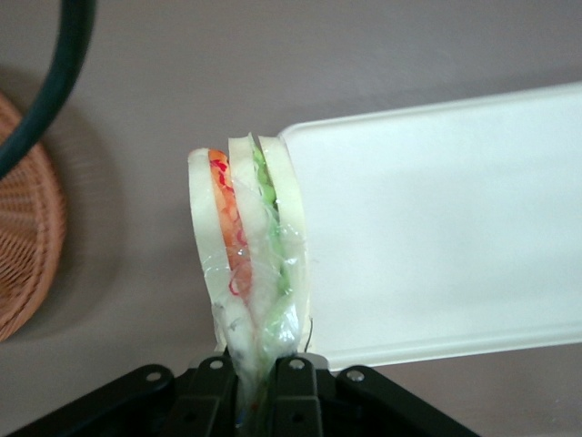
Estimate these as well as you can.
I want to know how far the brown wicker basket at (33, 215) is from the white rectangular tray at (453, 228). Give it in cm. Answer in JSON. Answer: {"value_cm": 43.1}
